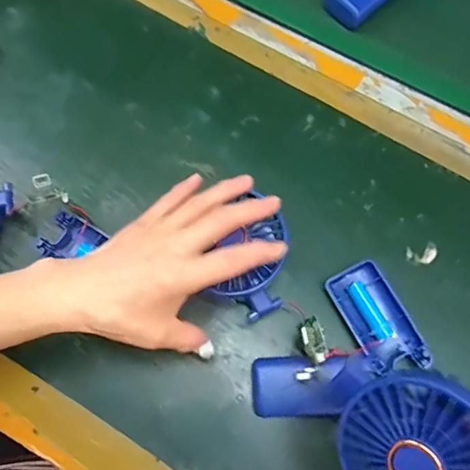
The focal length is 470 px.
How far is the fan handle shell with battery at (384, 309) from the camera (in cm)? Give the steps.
Endpoints: (359, 262), (423, 369)
Actual span ≈ 9.8 cm
Span in the image = √((423 − 359)² + (369 − 262)²) = 125 px
Depth = focal length × actual span ÷ span in the image = 470 × 9.8 ÷ 125 = 36.8 cm
